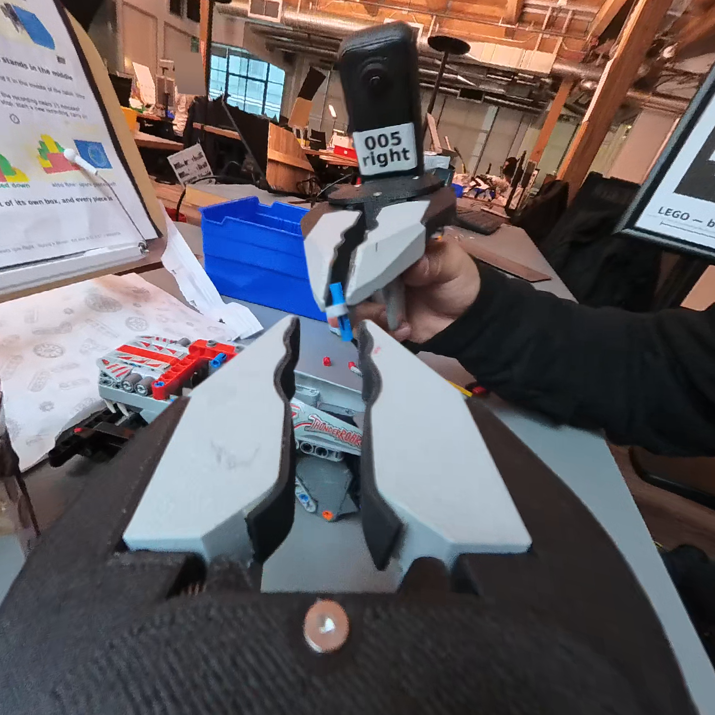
- Measured from the camera, is the spot at (40, 368) farther than the spot at (201, 573)?
A: No
B: Yes
- B
- Depth order question: does the spot at (549, 407) come after the spot at (436, 288) going away from the camera?
A: Yes
B: No
- A
- Let me know the depth of the spot at (236, 223).
A: 1.864 m
B: 1.148 m
C: 0.708 m
D: 0.436 m
- D
- Where along the depth axis is the spot at (109, 395), counting from the camera?
A: 0.109 m
B: 0.195 m
- B
- So how far is the spot at (436, 288) from the spot at (236, 223)?
A: 0.054 m
B: 0.273 m
C: 0.159 m
D: 0.093 m
- B
- Tell me the distance from the viewpoint to the spot at (78, 68).
A: 0.207 m
B: 0.129 m
C: 0.081 m
D: 0.331 m
- D
- Q: distance between the spot at (78, 68) and the spot at (201, 573)?
A: 0.221 m
B: 0.106 m
C: 0.461 m
- C
